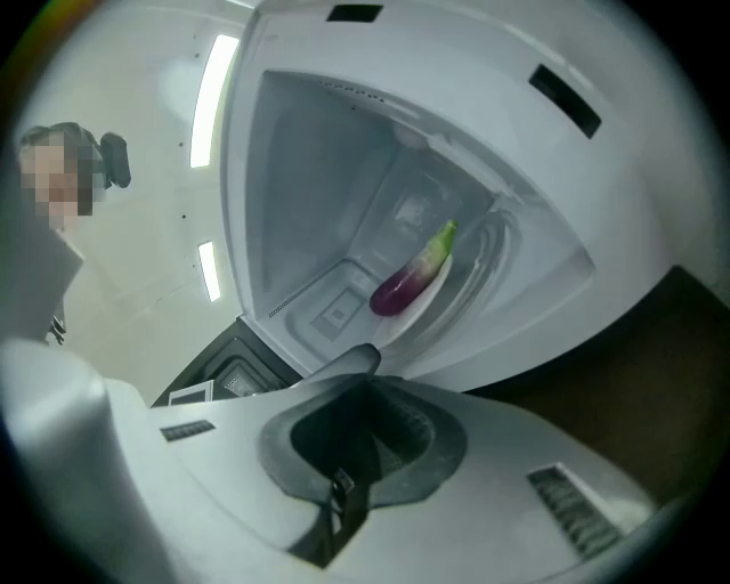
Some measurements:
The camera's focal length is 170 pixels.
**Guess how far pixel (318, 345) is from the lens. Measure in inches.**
10.9 in

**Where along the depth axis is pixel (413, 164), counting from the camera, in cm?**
24.8 cm

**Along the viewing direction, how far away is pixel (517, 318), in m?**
0.066 m

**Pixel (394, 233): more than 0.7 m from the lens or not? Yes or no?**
no

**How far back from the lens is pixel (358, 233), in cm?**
36.5 cm

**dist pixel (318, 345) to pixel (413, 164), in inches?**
13.5 in

